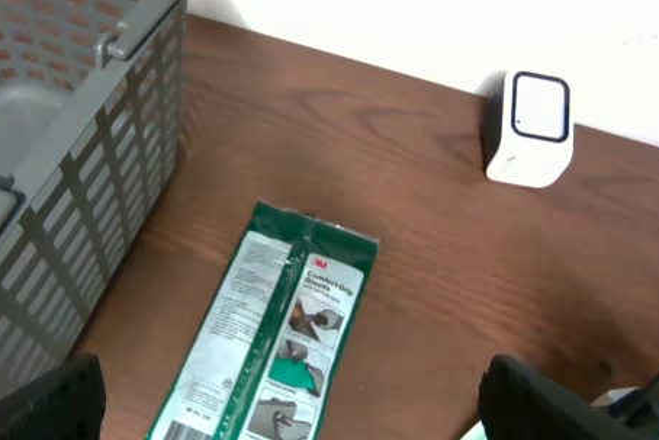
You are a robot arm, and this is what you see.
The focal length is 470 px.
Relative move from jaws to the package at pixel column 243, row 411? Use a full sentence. The fingertips will meet the package at pixel column 243, row 411 after a gripper-frame move of 4.0 cm to the left, 26.2 cm down and 22.0 cm forward.
